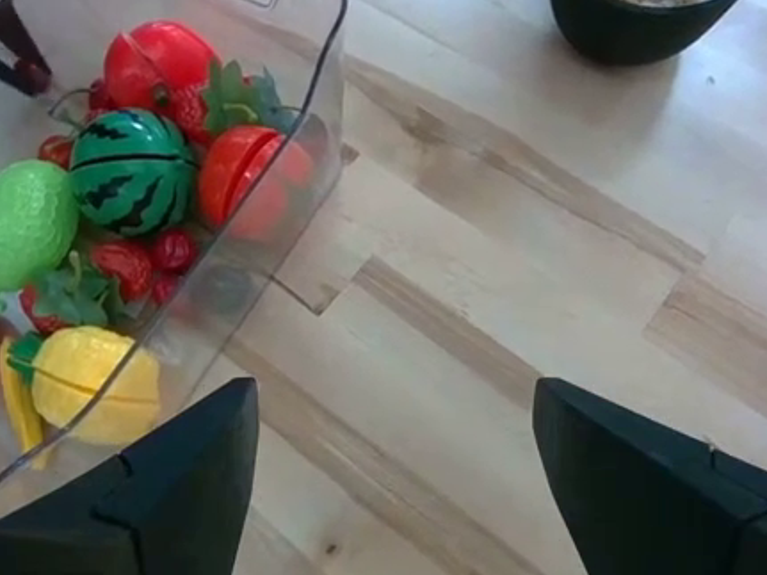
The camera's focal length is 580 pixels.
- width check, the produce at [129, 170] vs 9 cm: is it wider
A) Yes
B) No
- B
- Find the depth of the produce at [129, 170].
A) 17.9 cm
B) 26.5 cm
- B
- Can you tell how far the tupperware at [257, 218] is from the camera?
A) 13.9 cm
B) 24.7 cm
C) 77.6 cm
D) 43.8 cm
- B
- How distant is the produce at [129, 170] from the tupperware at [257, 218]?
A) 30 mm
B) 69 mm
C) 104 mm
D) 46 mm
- B
